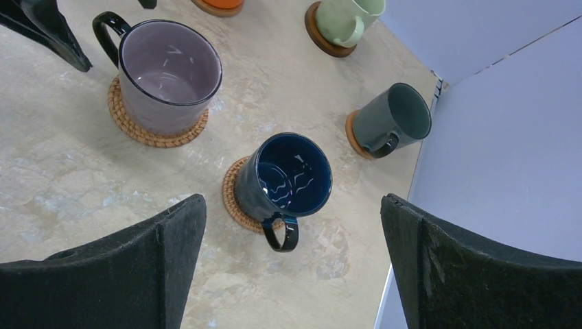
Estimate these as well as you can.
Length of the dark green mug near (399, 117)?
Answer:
4.6 inches
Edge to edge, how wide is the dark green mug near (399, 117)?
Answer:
3.2 inches
